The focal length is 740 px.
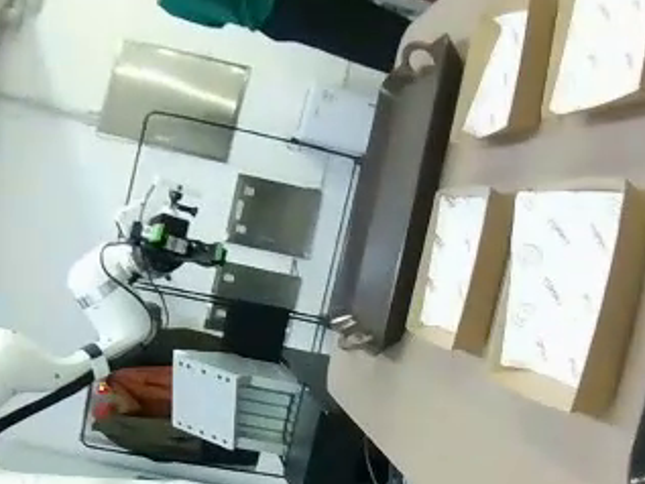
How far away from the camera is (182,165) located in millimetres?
4592

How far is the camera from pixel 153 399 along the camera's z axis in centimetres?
407.0

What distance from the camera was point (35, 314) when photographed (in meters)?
4.389

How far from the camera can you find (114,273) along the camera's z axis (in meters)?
1.160

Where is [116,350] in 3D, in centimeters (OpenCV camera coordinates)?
(-33.8, 17.4, 116.8)

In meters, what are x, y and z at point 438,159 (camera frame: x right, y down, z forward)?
(0.131, -0.095, 0.829)

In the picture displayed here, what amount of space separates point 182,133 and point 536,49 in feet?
13.638

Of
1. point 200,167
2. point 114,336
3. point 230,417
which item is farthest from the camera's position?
point 200,167

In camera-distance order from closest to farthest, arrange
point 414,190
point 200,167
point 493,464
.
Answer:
point 493,464, point 414,190, point 200,167

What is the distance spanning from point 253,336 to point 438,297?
1.782 metres

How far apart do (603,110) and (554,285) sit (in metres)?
0.136

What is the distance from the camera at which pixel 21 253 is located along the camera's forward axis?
14.370 feet

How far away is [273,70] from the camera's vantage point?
15.312 ft

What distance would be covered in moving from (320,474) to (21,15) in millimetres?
3881

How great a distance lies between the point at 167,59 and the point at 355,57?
187.7cm

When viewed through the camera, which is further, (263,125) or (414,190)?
(263,125)

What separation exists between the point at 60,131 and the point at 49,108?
0.164 meters

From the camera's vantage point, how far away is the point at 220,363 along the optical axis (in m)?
2.148

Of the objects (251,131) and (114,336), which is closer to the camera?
(114,336)

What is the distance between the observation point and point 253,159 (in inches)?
184.16

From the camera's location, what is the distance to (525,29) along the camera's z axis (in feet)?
2.007

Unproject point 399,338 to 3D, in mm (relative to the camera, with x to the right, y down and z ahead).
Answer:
(89, 110, 839)

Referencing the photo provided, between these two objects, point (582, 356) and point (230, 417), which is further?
point (230, 417)
